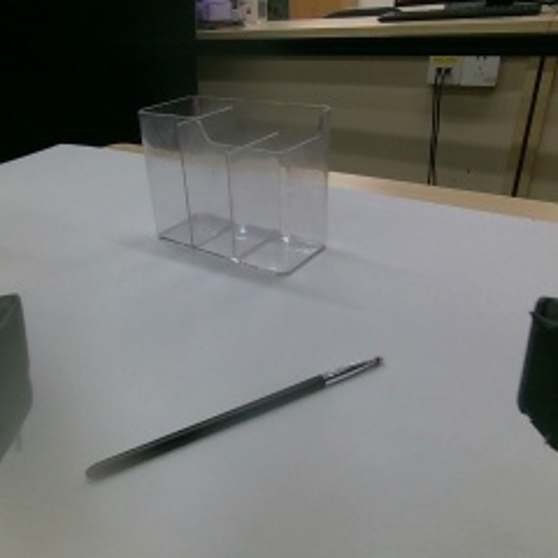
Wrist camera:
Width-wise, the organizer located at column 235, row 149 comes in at 13.1cm.
